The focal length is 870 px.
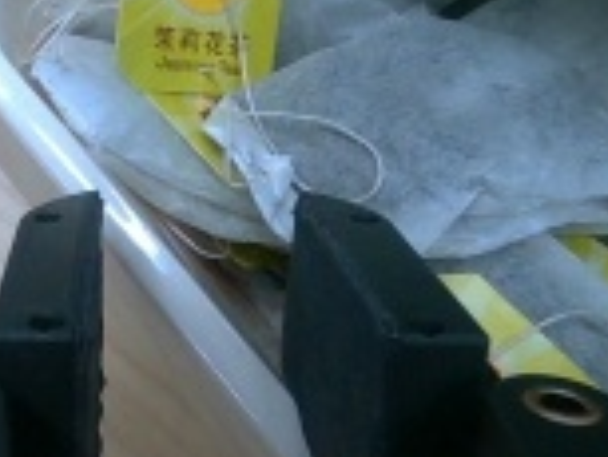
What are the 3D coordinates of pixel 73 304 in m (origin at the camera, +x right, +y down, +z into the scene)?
(-0.021, 0.007, 0.075)

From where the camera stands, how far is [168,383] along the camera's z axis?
0.166 meters

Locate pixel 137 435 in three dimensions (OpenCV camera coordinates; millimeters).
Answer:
(-31, 39, 159)

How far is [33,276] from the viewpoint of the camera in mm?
79

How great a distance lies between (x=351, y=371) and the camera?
0.082 m

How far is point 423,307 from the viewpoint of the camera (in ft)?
0.259

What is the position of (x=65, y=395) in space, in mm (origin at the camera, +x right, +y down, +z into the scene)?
(-20, 14, 71)

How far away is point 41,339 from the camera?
69 millimetres

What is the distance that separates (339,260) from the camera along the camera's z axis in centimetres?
8.7

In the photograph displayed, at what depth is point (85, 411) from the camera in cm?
7.3

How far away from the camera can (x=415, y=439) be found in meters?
0.077

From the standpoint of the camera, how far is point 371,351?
77mm
